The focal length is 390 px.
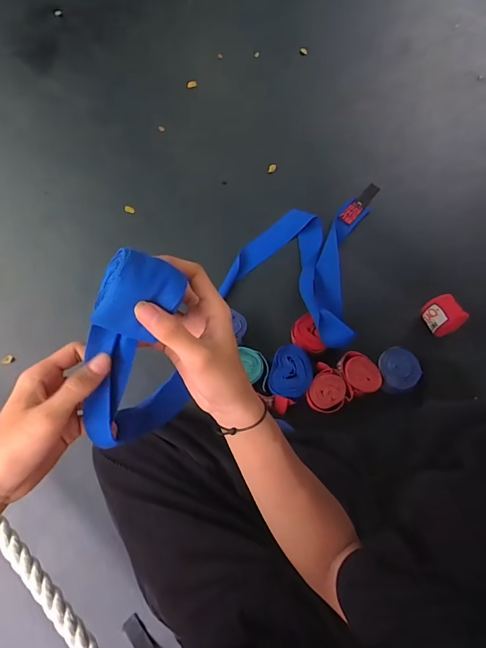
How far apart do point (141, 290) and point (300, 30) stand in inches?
41.74

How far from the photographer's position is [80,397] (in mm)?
299

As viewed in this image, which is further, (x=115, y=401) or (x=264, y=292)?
(x=264, y=292)

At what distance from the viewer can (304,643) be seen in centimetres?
39.2

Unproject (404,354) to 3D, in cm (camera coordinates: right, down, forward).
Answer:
(27.3, 5.2, 66.1)

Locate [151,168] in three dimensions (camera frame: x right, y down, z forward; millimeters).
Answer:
(-204, -348, 873)

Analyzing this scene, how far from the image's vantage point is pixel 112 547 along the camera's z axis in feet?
2.11

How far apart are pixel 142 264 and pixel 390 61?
108.0cm

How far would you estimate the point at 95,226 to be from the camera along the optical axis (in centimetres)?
84.9

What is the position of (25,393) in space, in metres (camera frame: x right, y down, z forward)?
(-0.168, 0.054, 0.301)

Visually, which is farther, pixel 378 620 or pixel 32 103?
pixel 32 103

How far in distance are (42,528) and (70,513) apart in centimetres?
4.4

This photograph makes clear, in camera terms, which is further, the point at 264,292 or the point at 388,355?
the point at 264,292

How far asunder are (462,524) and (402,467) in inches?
12.12

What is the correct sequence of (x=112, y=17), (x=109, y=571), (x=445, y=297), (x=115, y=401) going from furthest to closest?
(x=112, y=17) > (x=445, y=297) > (x=109, y=571) > (x=115, y=401)

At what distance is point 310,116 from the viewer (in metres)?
1.02

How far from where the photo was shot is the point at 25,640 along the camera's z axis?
0.61 meters

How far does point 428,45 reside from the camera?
43.47 inches

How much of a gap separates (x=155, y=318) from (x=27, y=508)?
0.54 m

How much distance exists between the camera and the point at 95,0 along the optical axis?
1.09 m

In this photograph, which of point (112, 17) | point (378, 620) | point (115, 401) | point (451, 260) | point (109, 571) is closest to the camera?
point (115, 401)

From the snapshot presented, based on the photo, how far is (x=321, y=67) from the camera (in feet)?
3.27

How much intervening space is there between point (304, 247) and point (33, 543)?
27.77 inches
